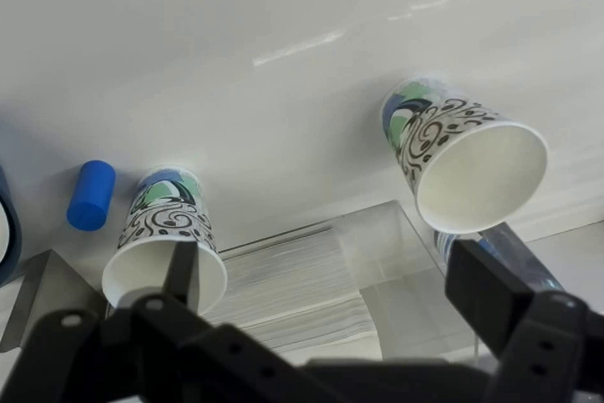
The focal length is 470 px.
1. How wide does the hand have to open to take the cup near (471, 155)?
roughly 11.4 centimeters
2. Do you know how wide the blue cylinder near (86, 214) is?
roughly 2.8 centimeters
3. What depth does the camera see the cup near (471, 155) at?
roughly 36.6 centimeters
4. From this vantage point, how far off is the blue cylinder near (86, 214)?
roughly 35.2 centimeters
